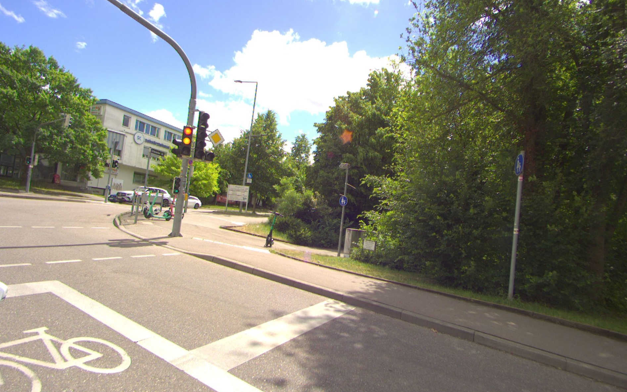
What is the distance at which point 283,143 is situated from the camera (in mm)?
26659

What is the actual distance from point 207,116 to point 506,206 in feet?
27.5

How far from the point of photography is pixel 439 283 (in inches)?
328

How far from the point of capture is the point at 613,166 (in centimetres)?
767

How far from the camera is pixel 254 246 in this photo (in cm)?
1119

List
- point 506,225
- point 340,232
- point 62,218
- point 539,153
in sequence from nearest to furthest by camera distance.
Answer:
point 506,225 → point 539,153 → point 62,218 → point 340,232

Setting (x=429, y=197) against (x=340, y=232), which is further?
(x=340, y=232)

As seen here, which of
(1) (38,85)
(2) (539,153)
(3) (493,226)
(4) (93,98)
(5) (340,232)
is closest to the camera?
(3) (493,226)

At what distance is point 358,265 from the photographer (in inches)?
392

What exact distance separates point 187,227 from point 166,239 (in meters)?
3.71

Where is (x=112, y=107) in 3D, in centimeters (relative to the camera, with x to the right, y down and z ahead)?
(-2365, -998, 3870)

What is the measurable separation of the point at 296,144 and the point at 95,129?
2129cm

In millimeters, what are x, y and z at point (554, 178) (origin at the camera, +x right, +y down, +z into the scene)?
(6197, -437, 8399)

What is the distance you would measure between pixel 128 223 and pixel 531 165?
40.7 ft

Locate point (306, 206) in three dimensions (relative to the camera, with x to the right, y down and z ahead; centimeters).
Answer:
(-43, 65, 2005)

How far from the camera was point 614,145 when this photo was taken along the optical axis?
7097 millimetres

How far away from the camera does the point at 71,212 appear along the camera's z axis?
1329 cm

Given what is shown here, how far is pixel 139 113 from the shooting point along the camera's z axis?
41748 millimetres

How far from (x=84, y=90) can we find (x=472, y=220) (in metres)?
37.2

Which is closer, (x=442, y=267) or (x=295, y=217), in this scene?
(x=442, y=267)

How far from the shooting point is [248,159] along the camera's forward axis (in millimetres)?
25509

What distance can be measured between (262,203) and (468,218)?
6957cm

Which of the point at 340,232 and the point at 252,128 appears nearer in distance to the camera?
the point at 340,232
